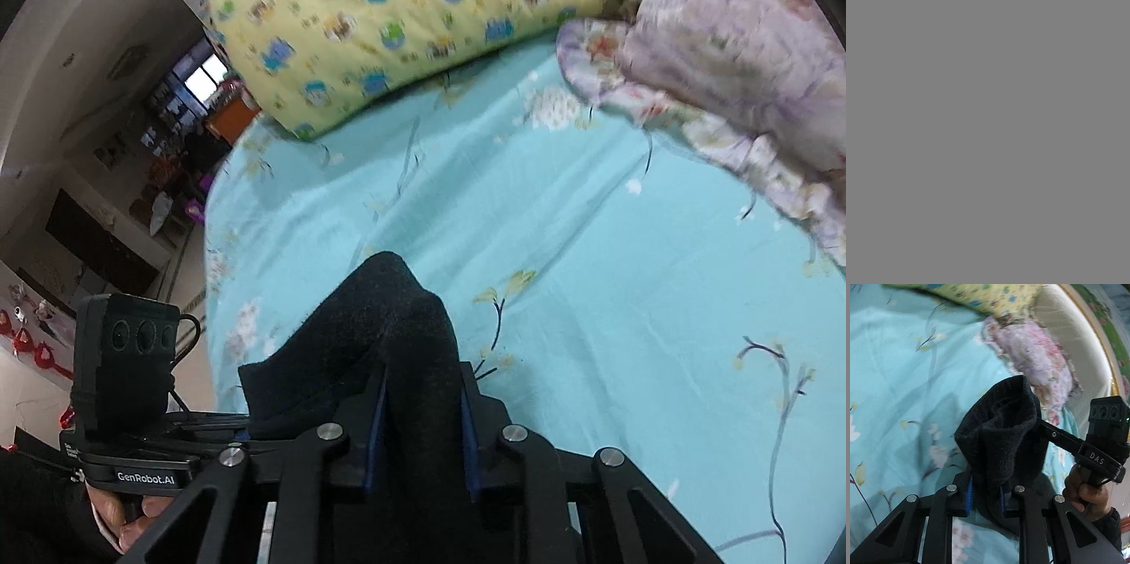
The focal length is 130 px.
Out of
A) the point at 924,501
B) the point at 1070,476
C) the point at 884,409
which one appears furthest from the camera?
the point at 1070,476

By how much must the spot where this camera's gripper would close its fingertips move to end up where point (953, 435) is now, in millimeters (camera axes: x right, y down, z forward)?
(-38, -25, 22)

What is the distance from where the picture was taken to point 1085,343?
1.233ft

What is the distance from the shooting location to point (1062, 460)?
50.9 cm

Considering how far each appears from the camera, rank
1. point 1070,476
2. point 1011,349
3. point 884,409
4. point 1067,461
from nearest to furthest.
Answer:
point 884,409
point 1070,476
point 1011,349
point 1067,461

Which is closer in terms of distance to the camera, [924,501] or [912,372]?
[924,501]

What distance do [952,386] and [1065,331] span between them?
1.748 ft

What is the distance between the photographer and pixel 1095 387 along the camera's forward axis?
1.510 ft

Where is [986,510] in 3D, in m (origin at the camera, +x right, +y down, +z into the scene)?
(-0.004, 0.097, 0.129)

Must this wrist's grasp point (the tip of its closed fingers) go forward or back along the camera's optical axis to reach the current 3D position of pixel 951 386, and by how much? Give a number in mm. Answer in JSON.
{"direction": "forward", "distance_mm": 44}

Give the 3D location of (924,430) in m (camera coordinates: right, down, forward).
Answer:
(-0.066, 0.006, 0.123)

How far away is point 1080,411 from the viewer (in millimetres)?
566

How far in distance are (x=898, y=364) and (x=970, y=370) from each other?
12.9cm

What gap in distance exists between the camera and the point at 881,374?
0.309ft

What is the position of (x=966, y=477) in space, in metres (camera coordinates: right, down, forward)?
(-0.018, 0.040, 0.091)

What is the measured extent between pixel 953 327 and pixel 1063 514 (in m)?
0.309

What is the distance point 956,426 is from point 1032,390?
331 millimetres

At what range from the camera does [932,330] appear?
166mm

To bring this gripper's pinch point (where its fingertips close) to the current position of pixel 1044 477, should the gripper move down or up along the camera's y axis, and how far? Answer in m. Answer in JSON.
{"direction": "down", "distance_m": 0.077}

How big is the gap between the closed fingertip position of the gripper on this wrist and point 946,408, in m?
0.080

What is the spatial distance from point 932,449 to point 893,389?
0.073m

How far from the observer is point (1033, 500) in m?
0.067

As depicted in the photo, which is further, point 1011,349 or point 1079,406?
point 1079,406

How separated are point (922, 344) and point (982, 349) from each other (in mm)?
160

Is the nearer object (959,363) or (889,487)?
(889,487)

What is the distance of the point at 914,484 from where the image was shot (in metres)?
0.093

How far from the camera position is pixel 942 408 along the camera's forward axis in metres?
0.151
